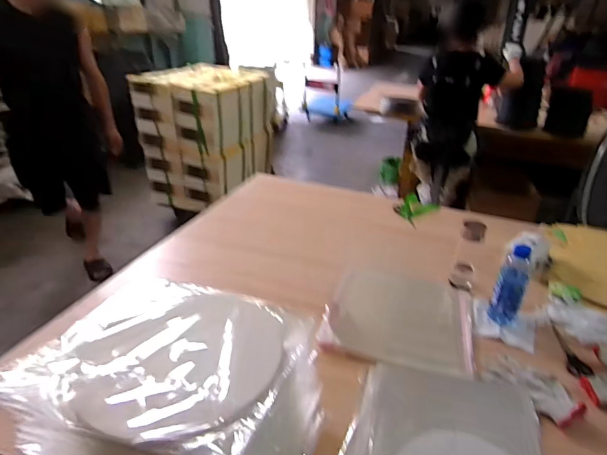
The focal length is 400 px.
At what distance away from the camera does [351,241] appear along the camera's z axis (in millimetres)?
1177

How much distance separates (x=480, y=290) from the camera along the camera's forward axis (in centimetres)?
101.4

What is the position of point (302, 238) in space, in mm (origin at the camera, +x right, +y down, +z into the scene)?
(1, 34, 1209)

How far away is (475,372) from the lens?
78.8 centimetres

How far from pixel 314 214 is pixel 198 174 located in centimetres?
133.6

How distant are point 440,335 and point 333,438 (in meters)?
0.35

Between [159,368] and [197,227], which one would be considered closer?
[159,368]

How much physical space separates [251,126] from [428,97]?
1.14 metres

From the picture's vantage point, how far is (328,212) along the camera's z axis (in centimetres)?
132.4

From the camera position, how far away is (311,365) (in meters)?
0.66

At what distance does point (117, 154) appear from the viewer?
2.21 m

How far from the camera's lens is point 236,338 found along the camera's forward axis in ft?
1.98

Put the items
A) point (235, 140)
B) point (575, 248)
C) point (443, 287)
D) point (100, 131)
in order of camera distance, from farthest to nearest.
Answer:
point (235, 140)
point (100, 131)
point (575, 248)
point (443, 287)

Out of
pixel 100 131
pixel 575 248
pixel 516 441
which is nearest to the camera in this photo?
pixel 516 441

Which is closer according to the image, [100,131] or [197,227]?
[197,227]

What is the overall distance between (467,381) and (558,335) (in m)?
0.29

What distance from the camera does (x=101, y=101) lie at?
207.1 cm

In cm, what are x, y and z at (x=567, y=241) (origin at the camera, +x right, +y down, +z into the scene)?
(87.1, 4.6, 120.3)

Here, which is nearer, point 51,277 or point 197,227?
point 197,227

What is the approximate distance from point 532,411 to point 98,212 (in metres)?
2.16

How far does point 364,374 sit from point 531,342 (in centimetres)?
41.4

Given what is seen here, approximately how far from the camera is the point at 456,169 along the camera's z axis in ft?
7.97

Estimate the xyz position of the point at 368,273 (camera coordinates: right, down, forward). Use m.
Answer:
(0.180, 0.126, 1.060)
